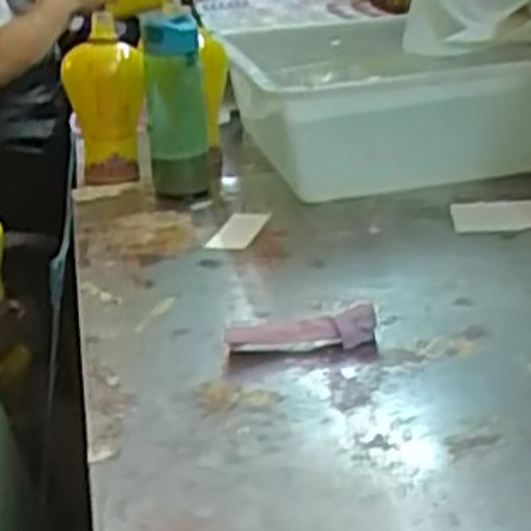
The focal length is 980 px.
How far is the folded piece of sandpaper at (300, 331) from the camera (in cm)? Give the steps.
Endpoints: (228, 349), (376, 322)
Physical span ≈ 12.4 cm
Span in pixels = √((376 - 228)² + (349 - 322)²) = 150 px
Depth = focal length · physical span / span in pixels = 980 · 12.4 / 150 = 81.0 cm
